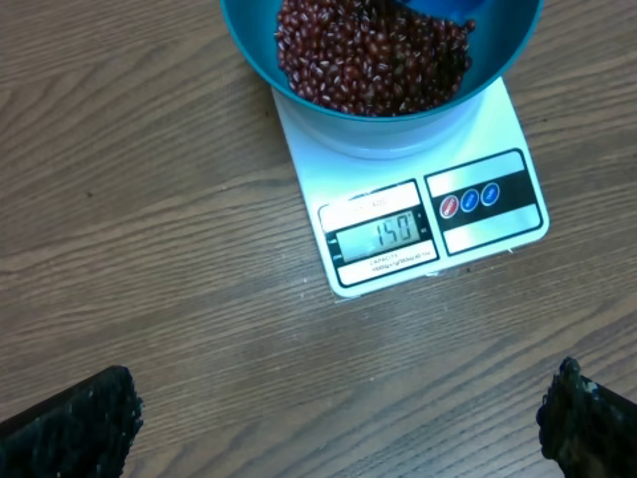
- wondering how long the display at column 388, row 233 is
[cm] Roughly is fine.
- approximately 5 cm
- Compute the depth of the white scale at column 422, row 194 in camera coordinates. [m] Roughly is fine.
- approximately 0.28 m
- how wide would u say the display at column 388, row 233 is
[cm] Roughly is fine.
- approximately 2 cm
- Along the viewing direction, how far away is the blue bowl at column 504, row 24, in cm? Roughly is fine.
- approximately 24 cm
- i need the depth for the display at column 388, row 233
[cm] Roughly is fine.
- approximately 28 cm
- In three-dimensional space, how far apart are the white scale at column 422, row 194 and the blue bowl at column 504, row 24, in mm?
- approximately 109 mm
